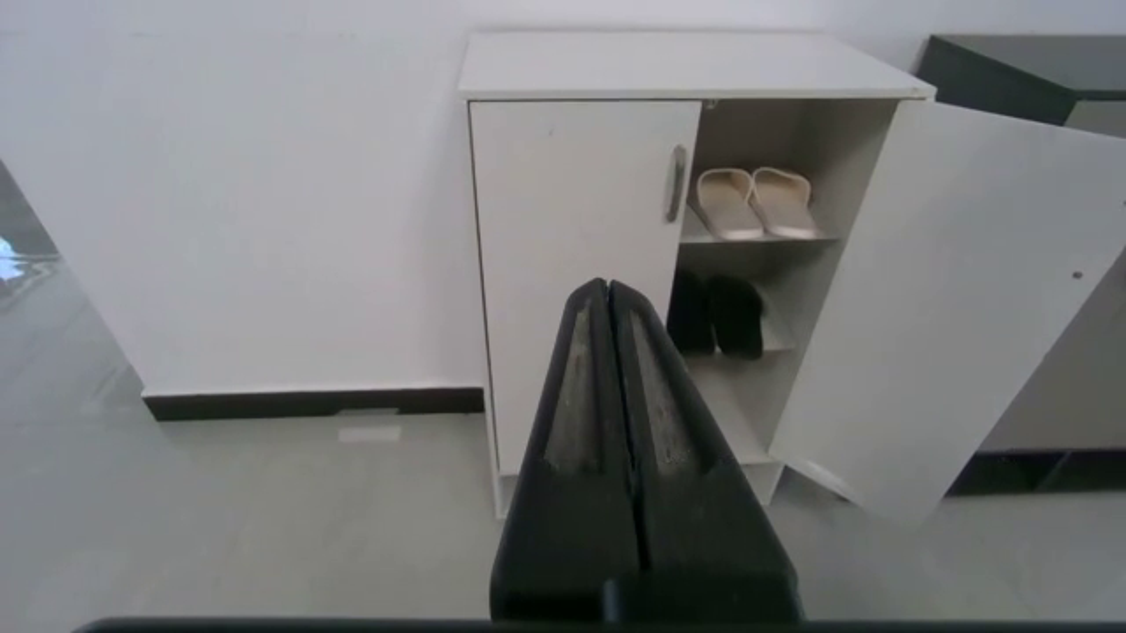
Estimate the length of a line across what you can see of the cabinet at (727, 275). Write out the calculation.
True size ≈ 57.7 cm
Opposite edges: (482, 273), (1100, 279)
Size in pixels = sqrt((1100 - 482)^2 + (279 - 273)^2) = 618 px
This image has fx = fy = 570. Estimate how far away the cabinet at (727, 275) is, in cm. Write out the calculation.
Distance from the camera = focal length * true size / size in pixels = 570 * 57.7 / 618 = 53.2 cm
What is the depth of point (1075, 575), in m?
0.838
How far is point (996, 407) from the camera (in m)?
0.609
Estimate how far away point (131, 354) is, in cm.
91.1
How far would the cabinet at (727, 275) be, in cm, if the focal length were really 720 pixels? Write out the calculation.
Distance from the camera = focal length * true size / size in pixels = 720 * 57.7 / 618 = 67.2 cm
